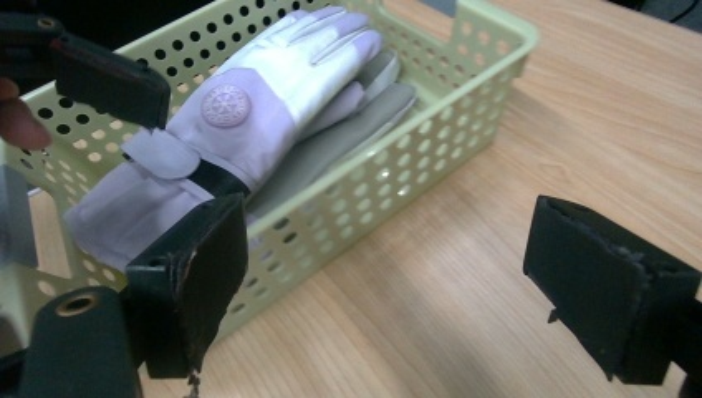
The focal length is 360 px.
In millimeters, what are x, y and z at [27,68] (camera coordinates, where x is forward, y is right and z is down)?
(125, -113, -45)

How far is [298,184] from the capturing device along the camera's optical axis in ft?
0.75

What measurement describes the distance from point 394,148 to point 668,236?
0.17 metres

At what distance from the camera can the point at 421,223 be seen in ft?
0.77

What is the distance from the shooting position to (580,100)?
0.27 metres

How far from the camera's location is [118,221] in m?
0.19

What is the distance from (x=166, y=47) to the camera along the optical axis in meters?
0.28

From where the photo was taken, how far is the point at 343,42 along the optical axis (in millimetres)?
251

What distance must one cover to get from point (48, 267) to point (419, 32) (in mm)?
320

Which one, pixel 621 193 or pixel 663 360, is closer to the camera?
pixel 663 360

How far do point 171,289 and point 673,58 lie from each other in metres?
0.38

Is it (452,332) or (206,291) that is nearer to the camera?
(206,291)

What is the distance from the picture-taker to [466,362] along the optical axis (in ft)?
0.62

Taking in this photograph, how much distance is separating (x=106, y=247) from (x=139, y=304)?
0.509ft

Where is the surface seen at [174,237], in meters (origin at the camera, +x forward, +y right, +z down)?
(0.069, -0.034, 0.008)

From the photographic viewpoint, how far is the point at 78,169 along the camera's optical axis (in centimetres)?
27.5

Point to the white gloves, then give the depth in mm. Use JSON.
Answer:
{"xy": [274, 108], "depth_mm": 222}

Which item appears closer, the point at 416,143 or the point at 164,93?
the point at 164,93
